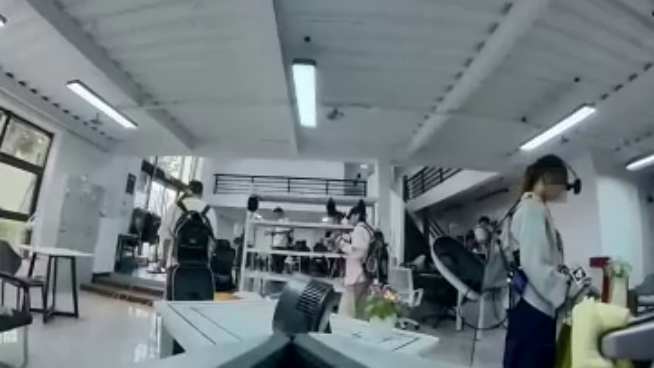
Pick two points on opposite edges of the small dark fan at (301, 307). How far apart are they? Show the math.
True size: about 10.5 cm
Edges: (276, 307), (330, 307)
Size in the image = 330 - 276 = 54 px
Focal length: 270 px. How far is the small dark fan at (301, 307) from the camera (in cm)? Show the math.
Depth = focal length * true size / size in the image = 270 * 10.5 / 54 = 52.5 cm
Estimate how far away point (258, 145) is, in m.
4.518
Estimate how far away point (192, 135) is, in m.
4.447
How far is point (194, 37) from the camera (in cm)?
224.2
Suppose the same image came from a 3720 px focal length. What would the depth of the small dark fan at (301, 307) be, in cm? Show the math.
Depth = focal length * true size / size in the image = 3720 * 10.5 / 54 = 723.3 cm
